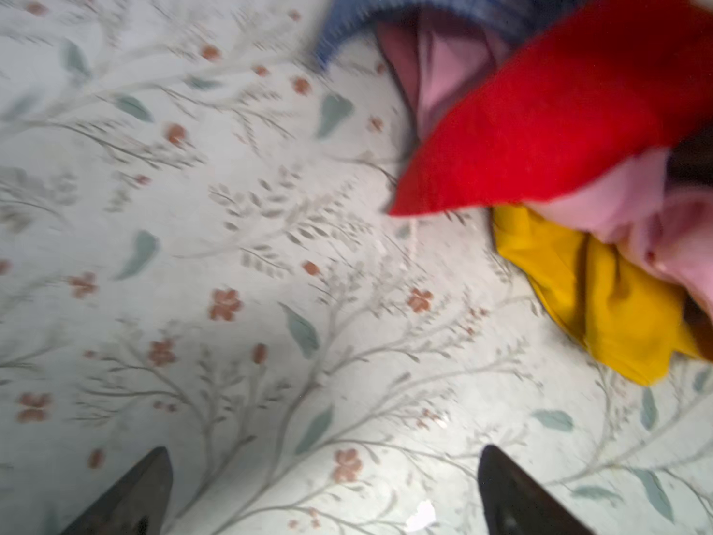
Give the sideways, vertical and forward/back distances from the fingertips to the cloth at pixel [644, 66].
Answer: 14.3 cm to the right / 10.2 cm up / 10.3 cm forward
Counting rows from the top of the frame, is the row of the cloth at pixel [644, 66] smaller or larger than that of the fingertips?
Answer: smaller
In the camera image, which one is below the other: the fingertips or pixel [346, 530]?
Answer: pixel [346, 530]
